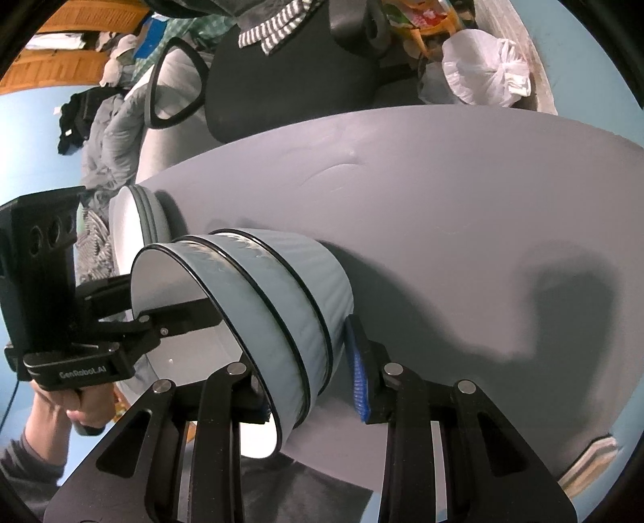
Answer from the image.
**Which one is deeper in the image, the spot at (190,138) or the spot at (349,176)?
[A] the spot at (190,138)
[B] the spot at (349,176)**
A

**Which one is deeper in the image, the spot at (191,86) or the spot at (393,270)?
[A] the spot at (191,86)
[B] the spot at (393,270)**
A

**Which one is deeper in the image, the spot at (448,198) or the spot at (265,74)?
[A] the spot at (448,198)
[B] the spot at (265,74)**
B

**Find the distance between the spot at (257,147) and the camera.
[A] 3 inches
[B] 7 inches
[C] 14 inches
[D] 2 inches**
B

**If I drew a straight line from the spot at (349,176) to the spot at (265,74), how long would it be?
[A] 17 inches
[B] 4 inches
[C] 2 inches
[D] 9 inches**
A

